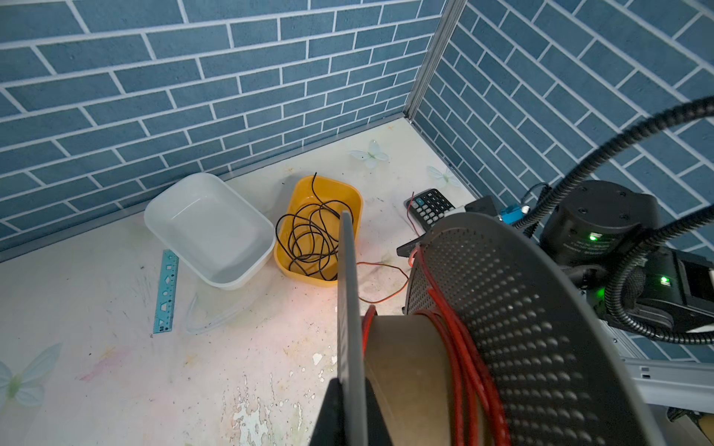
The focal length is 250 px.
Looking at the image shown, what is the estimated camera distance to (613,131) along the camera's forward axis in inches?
20.23

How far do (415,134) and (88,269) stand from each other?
900 mm

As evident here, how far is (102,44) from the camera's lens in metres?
0.356

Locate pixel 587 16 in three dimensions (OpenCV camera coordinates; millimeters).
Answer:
(460, -408, 483)

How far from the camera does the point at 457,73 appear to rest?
2.388 feet

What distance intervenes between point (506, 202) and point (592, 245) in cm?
61.6

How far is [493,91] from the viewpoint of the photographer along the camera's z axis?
66.7 cm

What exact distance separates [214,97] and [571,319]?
613mm

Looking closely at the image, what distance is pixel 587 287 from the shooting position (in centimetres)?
26.9

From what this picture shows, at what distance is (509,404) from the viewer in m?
0.090

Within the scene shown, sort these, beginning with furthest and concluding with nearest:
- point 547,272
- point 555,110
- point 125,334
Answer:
point 555,110 → point 125,334 → point 547,272

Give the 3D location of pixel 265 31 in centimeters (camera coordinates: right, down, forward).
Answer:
(-15.0, -36.2, 45.7)

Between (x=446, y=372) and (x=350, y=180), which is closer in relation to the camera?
(x=446, y=372)

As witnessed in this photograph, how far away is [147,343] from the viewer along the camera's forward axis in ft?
1.499

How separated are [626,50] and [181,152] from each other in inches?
34.97

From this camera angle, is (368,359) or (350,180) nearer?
(368,359)

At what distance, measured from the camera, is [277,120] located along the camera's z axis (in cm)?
62.8

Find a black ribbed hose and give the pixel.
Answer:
(626, 136)
